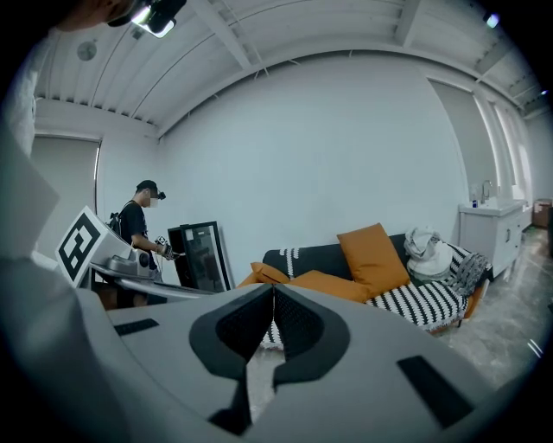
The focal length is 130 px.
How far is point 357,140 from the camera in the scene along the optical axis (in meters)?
0.949

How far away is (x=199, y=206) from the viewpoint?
1.555 metres

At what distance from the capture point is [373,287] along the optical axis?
670mm

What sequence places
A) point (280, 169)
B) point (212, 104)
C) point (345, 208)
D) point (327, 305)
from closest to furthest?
point (327, 305), point (345, 208), point (280, 169), point (212, 104)

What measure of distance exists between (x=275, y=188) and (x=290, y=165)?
25.7 centimetres

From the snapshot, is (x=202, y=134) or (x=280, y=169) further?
(x=202, y=134)

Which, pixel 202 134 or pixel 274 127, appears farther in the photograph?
pixel 202 134

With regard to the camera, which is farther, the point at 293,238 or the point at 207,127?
the point at 207,127

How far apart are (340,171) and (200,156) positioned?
1.662 meters

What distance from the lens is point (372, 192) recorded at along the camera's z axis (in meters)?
0.963

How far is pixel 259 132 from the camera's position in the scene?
3.987 feet

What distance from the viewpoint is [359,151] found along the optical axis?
0.956 metres

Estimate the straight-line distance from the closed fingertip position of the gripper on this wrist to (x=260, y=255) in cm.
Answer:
129.9

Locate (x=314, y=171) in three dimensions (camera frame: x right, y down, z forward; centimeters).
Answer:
(35.8, -42.1, 110.1)

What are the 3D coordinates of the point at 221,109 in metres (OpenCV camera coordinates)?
(-0.684, -1.411, 1.325)

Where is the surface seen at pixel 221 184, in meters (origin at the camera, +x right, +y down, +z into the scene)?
(-0.608, -0.392, 1.411)

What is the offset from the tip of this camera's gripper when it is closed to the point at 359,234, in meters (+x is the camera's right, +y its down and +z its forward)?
(0.682, 0.075, 0.832)

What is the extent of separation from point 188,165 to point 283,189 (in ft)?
4.623

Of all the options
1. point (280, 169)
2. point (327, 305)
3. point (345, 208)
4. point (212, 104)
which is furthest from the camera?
point (212, 104)

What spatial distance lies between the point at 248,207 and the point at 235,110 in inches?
47.31

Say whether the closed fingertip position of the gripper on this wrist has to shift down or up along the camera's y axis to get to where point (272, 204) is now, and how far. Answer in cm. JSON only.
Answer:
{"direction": "up", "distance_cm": 19.1}

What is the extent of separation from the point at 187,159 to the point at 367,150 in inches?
85.51

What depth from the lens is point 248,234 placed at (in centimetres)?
136.9

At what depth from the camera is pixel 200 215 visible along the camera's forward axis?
5.133ft

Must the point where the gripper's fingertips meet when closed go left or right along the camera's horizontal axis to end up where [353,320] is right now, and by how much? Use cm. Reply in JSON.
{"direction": "right", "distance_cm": 4.5}

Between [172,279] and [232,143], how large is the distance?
221.4 centimetres

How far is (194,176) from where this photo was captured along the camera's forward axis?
5.040ft
